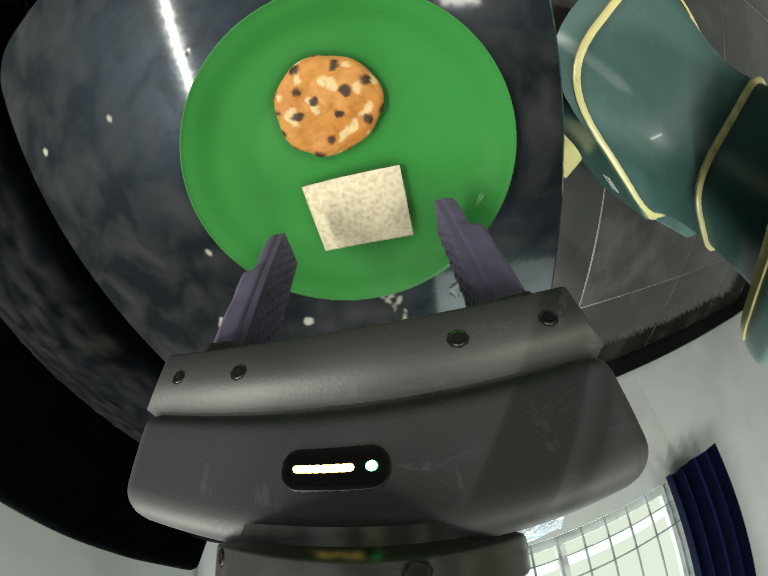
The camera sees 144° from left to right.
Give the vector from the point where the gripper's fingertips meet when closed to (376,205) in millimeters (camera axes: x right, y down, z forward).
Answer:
(7, -22, 29)

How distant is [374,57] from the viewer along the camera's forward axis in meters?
0.129

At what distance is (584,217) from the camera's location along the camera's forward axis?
2.281ft

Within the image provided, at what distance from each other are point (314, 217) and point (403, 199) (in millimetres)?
57

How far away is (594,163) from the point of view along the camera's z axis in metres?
0.451

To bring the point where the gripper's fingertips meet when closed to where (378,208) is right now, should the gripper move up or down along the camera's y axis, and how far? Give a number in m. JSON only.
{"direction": "up", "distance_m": 0.020}

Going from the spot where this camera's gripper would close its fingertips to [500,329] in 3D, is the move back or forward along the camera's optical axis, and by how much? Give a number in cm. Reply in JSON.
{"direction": "back", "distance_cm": 9.0}

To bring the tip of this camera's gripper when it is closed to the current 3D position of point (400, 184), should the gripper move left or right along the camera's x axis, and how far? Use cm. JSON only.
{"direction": "right", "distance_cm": 2.1}

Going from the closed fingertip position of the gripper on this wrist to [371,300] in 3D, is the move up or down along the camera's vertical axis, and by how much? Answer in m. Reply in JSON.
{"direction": "down", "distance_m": 0.038}

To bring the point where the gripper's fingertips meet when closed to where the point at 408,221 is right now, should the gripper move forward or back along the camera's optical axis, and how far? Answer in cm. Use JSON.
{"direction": "forward", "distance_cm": 3.9}

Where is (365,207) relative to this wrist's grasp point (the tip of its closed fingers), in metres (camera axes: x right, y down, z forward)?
(0.000, -0.021, 0.030)

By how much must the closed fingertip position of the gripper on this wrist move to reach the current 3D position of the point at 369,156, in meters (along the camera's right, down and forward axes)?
(0.003, -0.049, 0.017)

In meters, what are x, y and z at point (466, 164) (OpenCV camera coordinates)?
(0.050, -0.075, 0.169)

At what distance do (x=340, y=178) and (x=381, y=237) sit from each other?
0.048 m

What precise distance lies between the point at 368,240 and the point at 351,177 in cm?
4.5

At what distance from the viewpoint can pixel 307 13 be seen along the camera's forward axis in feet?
0.343

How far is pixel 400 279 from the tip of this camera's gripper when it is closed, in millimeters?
71

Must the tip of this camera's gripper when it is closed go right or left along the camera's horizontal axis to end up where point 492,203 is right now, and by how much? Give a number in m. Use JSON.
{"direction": "right", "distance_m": 0.079}

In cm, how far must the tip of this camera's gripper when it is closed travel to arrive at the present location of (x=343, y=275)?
6.9

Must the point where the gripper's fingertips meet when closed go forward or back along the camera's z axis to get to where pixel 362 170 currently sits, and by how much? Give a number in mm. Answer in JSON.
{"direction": "forward", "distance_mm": 23}
